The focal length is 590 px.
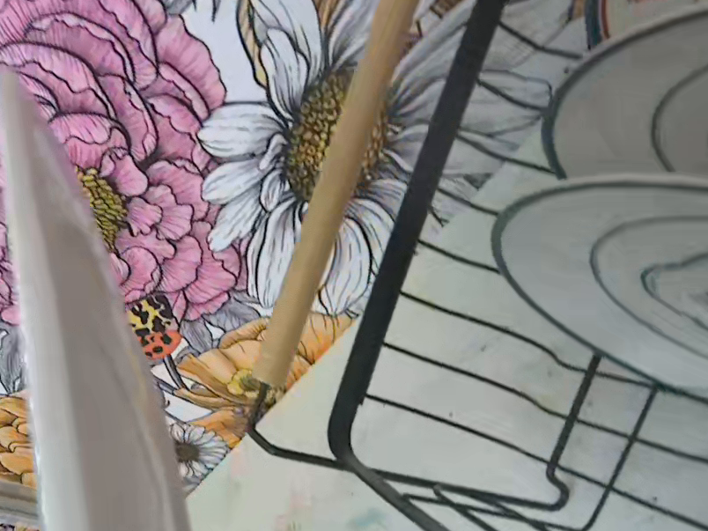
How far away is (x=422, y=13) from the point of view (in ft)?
1.505

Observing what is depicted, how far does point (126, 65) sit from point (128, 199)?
0.352 feet

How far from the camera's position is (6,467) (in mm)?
700

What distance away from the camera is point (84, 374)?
69 millimetres

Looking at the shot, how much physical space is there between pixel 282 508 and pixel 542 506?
306 mm

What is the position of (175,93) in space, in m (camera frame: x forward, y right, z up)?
(0.447, -0.134, 0.119)

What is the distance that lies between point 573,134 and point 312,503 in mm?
405

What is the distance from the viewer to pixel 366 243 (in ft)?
1.893

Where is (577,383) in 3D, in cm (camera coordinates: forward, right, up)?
(40.9, 13.0, -7.2)

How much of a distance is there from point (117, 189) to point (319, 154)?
168mm

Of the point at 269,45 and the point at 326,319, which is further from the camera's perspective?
the point at 326,319

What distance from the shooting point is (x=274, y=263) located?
57.0 centimetres

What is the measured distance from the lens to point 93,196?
48.3 cm

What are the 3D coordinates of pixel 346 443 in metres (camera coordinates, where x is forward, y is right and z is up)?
(0.306, -0.004, -0.086)

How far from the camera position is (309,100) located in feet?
1.564

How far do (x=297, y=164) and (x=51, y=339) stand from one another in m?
0.450

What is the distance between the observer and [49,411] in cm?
6.4

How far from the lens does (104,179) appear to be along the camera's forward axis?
475 millimetres

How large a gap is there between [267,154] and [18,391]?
1.315ft
